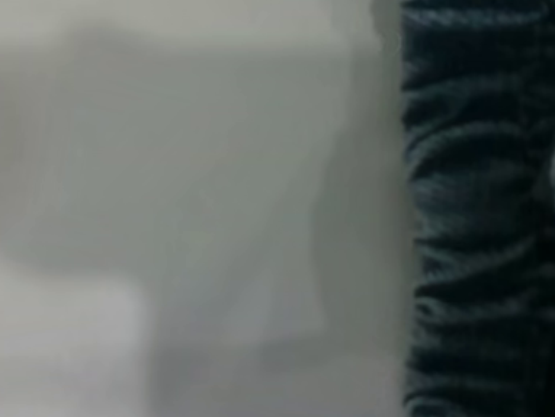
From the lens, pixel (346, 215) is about 12.8 centimetres away.
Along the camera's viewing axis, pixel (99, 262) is 12.1 centimetres out.
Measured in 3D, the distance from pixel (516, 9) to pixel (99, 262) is 6.6 centimetres.
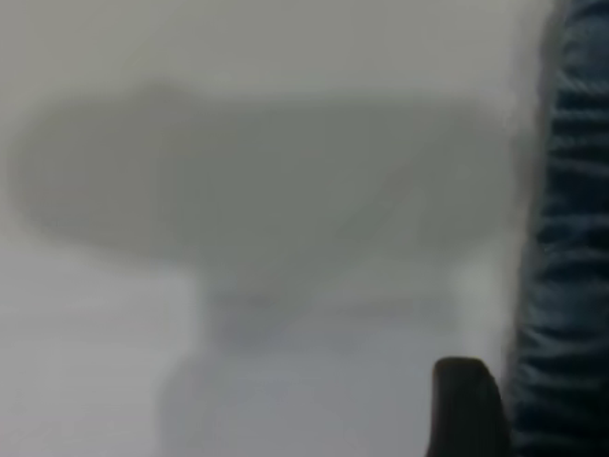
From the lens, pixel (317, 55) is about 15.5 centimetres away.
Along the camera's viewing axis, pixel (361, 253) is 15.6 centimetres out.
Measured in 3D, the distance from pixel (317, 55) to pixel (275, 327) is 5.1 centimetres.
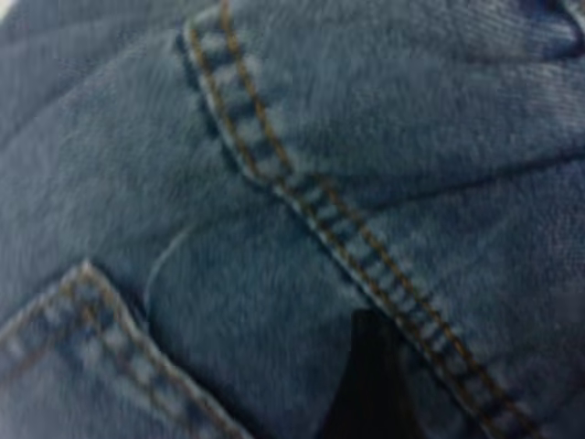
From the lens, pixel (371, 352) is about 10.6 centimetres away.
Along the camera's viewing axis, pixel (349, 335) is 12.1 centimetres out.
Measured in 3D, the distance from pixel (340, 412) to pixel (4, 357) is 9.2 centimetres.
